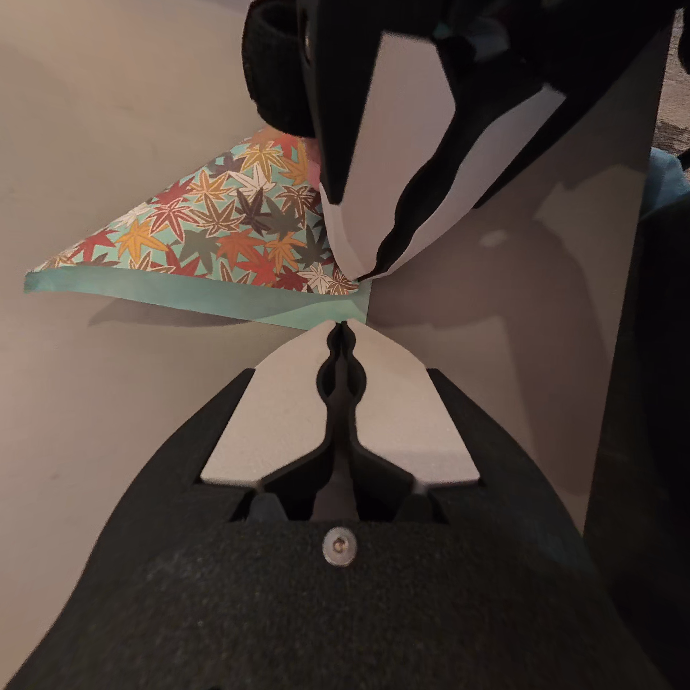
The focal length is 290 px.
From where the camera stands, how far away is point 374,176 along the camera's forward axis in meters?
0.086

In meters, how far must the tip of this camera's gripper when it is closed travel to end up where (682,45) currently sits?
0.247

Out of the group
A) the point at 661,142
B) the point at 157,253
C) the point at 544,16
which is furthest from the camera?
the point at 661,142

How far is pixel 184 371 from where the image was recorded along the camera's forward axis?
142 mm

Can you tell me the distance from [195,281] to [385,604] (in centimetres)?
13.4

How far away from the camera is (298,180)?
128 mm

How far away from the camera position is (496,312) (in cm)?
15.2

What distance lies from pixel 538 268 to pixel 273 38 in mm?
152

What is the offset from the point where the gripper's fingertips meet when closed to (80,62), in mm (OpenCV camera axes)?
(-148, -150, 21)

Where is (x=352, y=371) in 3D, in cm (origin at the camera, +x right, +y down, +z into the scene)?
(0.3, 0.9, 10.1)

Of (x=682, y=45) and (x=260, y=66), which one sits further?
(x=682, y=45)

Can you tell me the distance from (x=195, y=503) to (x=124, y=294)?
0.111 meters

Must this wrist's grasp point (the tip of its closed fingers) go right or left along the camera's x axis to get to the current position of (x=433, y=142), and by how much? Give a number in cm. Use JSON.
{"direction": "right", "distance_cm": 2.6}

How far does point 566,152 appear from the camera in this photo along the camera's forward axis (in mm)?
166

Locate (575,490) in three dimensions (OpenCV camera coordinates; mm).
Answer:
(111, 70, 139)

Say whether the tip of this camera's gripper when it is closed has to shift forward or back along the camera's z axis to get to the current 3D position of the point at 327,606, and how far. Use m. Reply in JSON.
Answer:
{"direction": "back", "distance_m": 0.101}

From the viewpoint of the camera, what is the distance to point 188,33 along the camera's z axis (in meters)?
0.169

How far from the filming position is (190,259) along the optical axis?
0.116 m

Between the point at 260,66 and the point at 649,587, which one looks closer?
the point at 260,66

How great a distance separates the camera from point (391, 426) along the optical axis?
76 mm

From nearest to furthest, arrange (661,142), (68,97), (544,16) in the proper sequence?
(544,16) → (68,97) → (661,142)

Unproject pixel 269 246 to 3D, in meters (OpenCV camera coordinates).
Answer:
(-0.033, -0.043, 0.127)

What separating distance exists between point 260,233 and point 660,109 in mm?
1627

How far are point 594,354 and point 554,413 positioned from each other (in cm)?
3.8

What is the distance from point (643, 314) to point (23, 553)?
32.2 cm

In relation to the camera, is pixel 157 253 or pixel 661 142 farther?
pixel 661 142

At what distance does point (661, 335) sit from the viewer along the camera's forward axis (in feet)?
0.476
